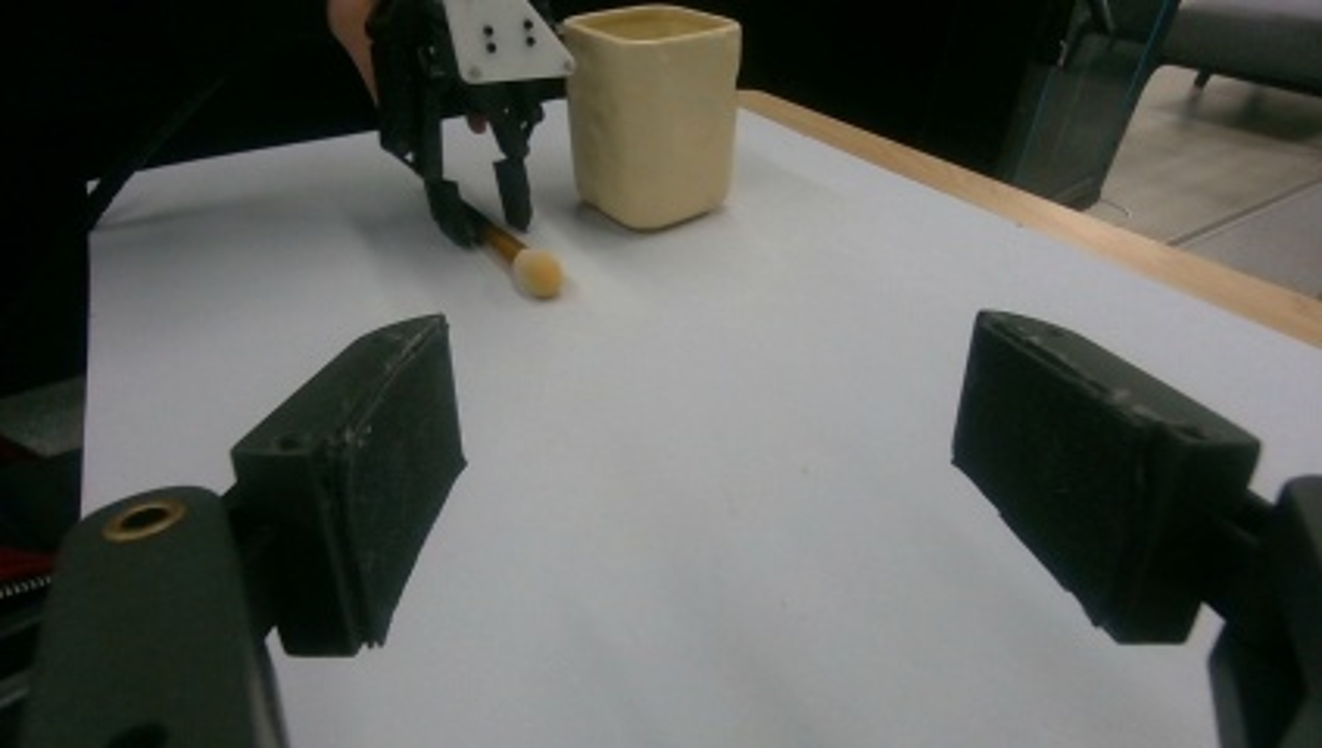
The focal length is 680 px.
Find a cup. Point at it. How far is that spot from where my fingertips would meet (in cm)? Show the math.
Where the fingertips would meet: pixel (713, 425), depth ≈ 11.2 cm
Cup: pixel (650, 85), depth ≈ 35.8 cm
Forward = object depth − fingertip depth = 35.8 − 11.2 = 24.6 cm
Right of the fingertips ≈ -1.3 cm
Down from the fingertips ≈ -16.2 cm
Straight-line distance = √(forward² + right² + down²) = √(24.6² + (-1.3)² + (-16.2)²) = 29.5 cm
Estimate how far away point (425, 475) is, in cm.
9.1
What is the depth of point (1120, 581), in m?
0.08
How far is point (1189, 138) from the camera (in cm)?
273.9
